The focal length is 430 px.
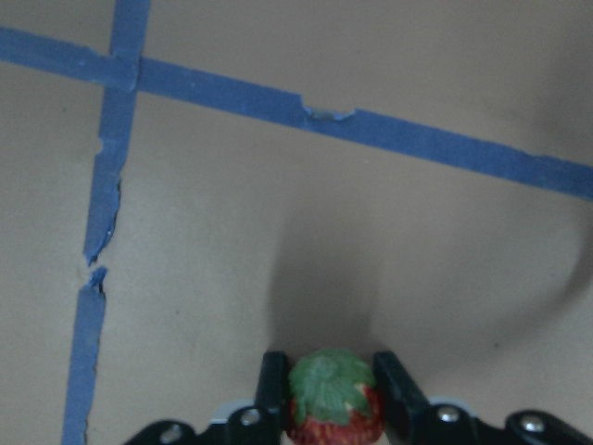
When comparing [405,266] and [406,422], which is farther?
[405,266]

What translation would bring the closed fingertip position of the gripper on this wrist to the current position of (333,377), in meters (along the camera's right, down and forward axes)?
(-0.002, -0.012, -0.032)

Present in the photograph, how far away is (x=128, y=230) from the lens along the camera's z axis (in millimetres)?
142

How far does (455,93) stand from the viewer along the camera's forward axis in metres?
0.128

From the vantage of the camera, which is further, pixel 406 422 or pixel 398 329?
pixel 398 329

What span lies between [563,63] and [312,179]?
0.081m

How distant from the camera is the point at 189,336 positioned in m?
0.150

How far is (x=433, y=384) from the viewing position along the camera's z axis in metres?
0.151

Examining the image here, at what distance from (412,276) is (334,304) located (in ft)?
0.090

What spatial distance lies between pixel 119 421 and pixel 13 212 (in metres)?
0.084

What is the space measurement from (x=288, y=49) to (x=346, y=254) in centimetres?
6.6

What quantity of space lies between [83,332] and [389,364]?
0.350ft

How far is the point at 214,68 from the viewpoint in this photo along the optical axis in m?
0.129

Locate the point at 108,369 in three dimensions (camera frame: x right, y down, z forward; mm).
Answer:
(-68, 52, 154)

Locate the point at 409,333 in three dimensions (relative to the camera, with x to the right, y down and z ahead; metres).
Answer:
(0.038, 0.037, 0.147)

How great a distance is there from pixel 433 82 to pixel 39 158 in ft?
0.411

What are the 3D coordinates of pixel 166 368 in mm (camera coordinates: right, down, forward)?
(-47, 52, 153)

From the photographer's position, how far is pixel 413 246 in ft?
0.459

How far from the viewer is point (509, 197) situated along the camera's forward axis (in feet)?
0.443

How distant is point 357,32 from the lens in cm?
12.6

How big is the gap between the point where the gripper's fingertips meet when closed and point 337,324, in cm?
2.7

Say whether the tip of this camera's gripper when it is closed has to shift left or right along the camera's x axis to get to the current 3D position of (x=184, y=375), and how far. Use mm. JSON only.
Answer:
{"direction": "left", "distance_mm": 53}

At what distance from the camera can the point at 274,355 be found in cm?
15.2

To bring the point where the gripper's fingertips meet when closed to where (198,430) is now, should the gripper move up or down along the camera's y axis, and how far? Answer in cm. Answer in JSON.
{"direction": "down", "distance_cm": 1.9}
